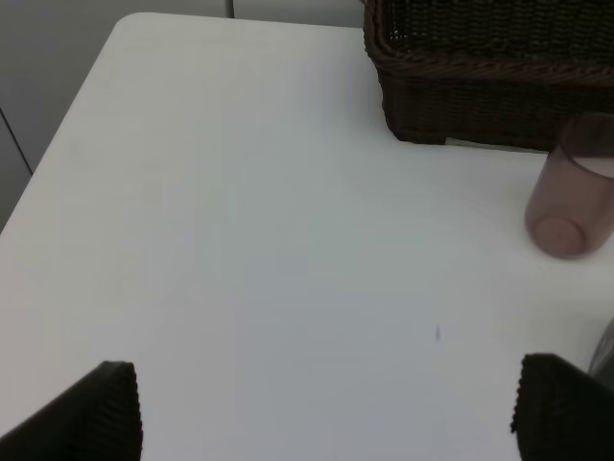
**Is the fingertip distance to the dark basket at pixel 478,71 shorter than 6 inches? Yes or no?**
no

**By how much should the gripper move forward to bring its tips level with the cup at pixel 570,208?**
Roughly 287 millimetres ahead of the tips.

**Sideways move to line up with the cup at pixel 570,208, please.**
182 millimetres to the right, more or less.

